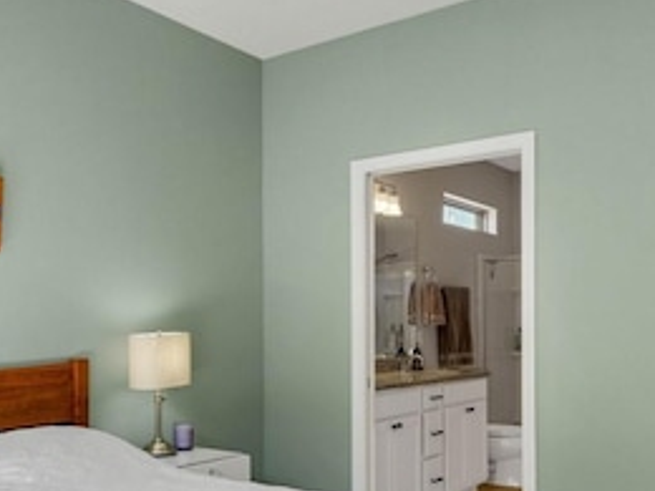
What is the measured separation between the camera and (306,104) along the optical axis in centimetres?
415

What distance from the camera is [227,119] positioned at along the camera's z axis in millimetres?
4045

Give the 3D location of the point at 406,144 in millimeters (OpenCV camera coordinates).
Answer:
(369, -480, 3781)

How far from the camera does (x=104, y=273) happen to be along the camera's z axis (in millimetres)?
3244

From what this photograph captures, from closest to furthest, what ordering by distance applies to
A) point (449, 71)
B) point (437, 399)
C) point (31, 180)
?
point (31, 180) → point (449, 71) → point (437, 399)

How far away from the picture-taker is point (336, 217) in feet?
13.0

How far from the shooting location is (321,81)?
13.4ft

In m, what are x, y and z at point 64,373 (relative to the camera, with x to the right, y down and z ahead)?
(-1.08, 0.53, 2.95)

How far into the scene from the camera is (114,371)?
3247mm

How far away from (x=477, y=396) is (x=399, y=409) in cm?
114

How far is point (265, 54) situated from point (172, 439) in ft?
7.11

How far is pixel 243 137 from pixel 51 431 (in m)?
2.09

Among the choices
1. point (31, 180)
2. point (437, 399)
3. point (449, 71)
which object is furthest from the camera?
point (437, 399)

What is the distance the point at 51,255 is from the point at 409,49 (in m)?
1.99

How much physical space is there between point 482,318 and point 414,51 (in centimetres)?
317

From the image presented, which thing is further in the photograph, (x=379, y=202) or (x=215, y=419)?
(x=379, y=202)

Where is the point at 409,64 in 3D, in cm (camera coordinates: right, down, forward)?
(38, -87, 382)

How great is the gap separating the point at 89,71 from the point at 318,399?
198 centimetres

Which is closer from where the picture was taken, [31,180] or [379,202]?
[31,180]

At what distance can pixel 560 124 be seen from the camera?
338 centimetres

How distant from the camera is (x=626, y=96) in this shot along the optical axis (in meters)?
3.24

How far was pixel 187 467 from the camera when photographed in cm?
311
